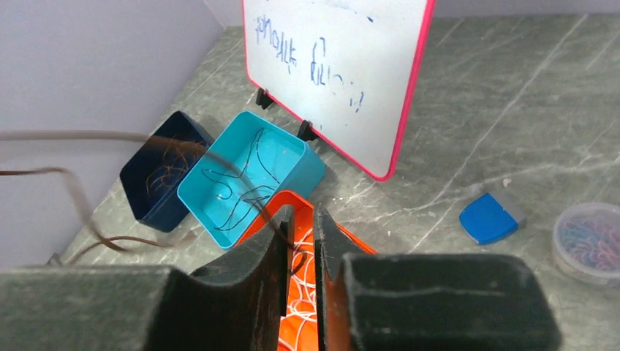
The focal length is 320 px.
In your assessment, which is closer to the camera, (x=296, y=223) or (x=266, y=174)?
(x=296, y=223)

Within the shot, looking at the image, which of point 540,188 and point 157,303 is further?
point 540,188

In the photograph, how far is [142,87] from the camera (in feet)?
2.52

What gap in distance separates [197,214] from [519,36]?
0.53 metres

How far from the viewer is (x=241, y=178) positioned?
54.2 centimetres

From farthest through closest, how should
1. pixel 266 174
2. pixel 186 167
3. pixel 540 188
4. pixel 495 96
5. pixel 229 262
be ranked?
pixel 186 167, pixel 266 174, pixel 495 96, pixel 540 188, pixel 229 262

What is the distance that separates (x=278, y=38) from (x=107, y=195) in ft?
1.84

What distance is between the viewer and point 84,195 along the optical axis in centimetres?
73.1

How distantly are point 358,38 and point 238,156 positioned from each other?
12.36 inches

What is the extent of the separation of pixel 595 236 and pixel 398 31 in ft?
0.79

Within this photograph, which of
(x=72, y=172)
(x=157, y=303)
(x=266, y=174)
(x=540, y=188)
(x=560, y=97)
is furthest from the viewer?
(x=72, y=172)

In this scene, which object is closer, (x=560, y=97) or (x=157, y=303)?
(x=157, y=303)

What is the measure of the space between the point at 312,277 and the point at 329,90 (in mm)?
239

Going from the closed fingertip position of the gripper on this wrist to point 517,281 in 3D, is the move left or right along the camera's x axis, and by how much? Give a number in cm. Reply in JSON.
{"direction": "right", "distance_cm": 2.6}

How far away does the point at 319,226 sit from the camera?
11.1 cm

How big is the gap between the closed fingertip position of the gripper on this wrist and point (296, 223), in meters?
0.30

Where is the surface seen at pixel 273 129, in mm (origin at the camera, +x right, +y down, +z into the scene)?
(-69, -73, 525)

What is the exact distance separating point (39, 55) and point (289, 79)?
516 millimetres

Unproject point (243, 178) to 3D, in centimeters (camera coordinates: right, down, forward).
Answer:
(-12.4, 0.8, 54.0)

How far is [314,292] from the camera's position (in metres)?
0.38

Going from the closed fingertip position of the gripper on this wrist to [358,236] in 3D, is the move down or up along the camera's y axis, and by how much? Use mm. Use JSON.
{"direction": "down", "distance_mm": 60}

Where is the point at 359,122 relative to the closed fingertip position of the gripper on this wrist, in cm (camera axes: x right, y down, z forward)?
(5.8, -8.0, 23.0)

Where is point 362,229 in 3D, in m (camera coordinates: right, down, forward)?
(0.059, 0.071, 0.400)

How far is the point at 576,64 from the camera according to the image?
1.221ft

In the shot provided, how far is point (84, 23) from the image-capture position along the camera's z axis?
651mm

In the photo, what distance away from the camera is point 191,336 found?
0.127ft

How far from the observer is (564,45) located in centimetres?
38.9
